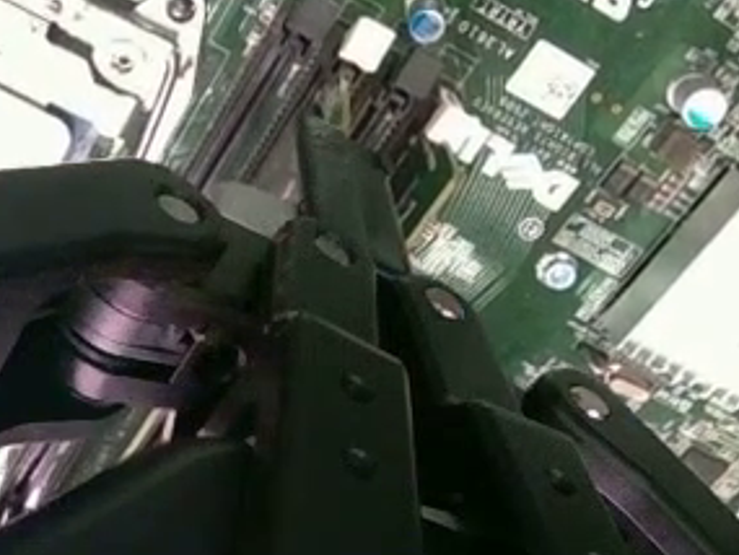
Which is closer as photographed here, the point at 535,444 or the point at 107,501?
the point at 107,501

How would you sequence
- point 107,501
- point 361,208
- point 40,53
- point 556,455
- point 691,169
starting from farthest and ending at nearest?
point 691,169, point 40,53, point 361,208, point 556,455, point 107,501

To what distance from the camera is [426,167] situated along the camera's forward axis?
0.179 metres

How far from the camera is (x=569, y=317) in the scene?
0.225 metres

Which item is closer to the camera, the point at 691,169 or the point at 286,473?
the point at 286,473

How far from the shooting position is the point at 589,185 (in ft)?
0.683

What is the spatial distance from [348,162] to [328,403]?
2.85 inches

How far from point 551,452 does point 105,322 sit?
1.92 inches

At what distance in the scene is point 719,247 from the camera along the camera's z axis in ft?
0.681

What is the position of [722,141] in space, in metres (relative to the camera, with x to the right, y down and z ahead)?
(0.067, -0.026, 0.206)

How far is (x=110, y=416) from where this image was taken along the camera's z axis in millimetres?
109

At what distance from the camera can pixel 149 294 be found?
0.112 metres

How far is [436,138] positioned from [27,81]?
0.075 metres

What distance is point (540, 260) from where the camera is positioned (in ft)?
0.710

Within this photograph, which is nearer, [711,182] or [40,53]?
[40,53]

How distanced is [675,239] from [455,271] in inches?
1.73

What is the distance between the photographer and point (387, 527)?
0.082 metres

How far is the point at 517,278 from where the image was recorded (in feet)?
0.717

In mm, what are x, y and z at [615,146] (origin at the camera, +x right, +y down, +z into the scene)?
(47, -25, 204)

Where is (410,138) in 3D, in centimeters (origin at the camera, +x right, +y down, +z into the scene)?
(0.7, -2.6, 19.1)

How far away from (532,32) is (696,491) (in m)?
0.097

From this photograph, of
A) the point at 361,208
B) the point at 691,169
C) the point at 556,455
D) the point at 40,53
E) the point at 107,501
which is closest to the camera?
the point at 107,501
